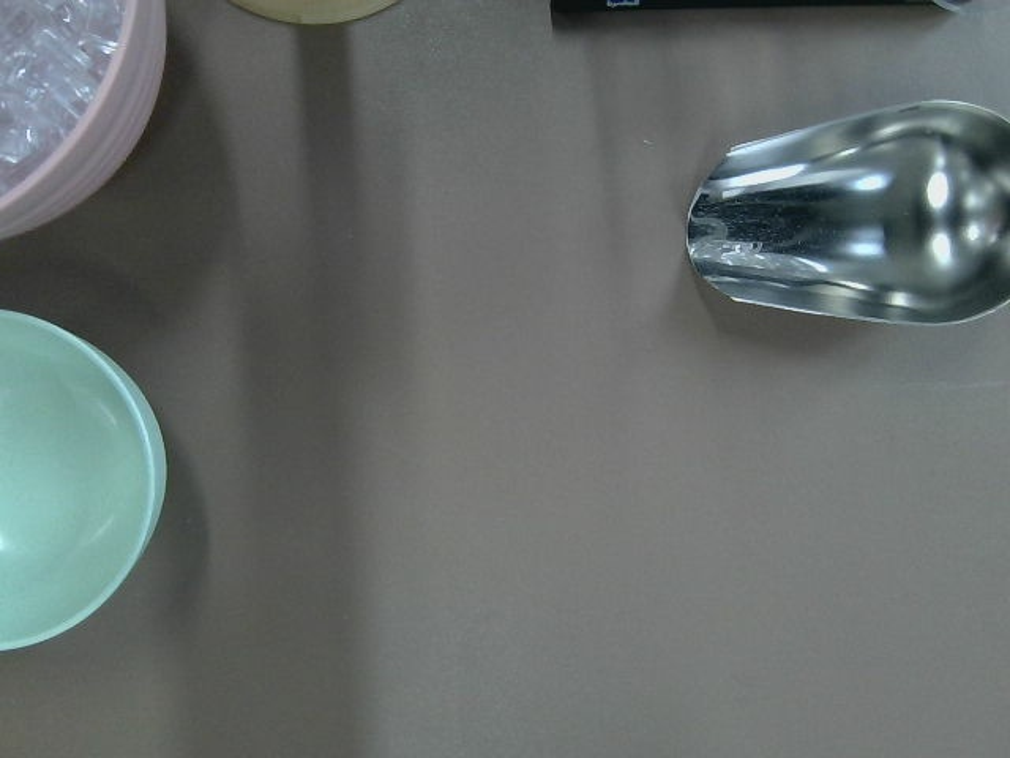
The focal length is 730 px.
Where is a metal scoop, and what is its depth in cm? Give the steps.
Pixel: (860, 213)
Edges: (848, 117), (848, 318)
Apparent size = 318 − 117 = 201 px
Physical size ≈ 9.4 cm
Depth = focal length × physical size / apparent size = 730 × 9.4 / 201 = 34.1 cm
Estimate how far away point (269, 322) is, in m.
0.344
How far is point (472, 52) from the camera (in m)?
0.348
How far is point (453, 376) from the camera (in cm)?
34.8
